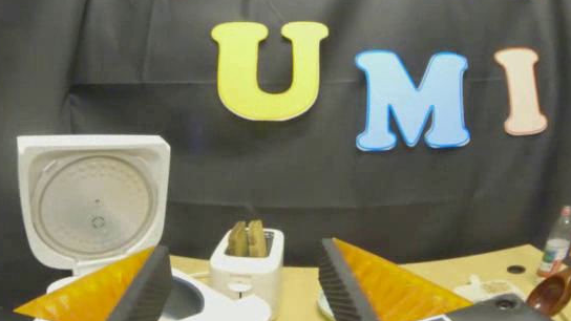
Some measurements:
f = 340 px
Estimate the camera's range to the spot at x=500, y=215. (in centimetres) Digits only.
90.5
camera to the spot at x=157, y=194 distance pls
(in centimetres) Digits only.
56.8
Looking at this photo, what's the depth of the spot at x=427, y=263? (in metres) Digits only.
0.906
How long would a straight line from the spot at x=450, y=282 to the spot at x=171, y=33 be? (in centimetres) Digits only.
120.4
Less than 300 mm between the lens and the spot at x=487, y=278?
No
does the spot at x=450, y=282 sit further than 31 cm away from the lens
Yes
